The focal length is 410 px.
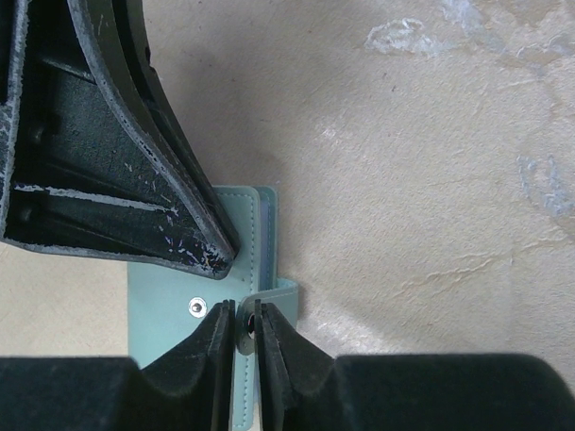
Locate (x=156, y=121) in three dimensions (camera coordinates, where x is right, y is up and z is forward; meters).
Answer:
(-0.044, 0.031, 0.133)

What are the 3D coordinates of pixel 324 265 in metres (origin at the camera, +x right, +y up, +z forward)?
(0.016, -0.022, 0.181)

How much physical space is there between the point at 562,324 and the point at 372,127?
9.9 cm

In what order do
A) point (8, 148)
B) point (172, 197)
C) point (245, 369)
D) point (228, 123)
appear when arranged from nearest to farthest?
1. point (8, 148)
2. point (172, 197)
3. point (245, 369)
4. point (228, 123)

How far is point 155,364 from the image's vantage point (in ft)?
0.270

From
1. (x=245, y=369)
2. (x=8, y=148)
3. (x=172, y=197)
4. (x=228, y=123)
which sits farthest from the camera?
(x=228, y=123)

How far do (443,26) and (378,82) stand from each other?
0.097 feet

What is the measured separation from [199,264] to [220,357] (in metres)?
0.066

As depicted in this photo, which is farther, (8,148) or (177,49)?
(177,49)

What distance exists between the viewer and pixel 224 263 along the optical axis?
15.3cm

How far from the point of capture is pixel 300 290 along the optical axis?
18.6 cm

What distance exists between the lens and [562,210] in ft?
0.492

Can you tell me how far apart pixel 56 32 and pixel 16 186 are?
47 mm

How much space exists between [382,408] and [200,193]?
12.0 cm

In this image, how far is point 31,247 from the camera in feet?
0.412

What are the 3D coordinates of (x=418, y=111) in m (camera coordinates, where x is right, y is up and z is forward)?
(0.050, 0.040, 0.163)

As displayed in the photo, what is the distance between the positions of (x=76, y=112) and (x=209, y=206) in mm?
53

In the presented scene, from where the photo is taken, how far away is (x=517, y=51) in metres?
0.151

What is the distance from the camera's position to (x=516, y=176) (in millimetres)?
154

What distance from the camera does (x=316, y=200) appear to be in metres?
0.180

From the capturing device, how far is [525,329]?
0.514 feet

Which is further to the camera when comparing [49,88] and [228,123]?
[228,123]

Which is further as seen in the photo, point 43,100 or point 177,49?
point 177,49
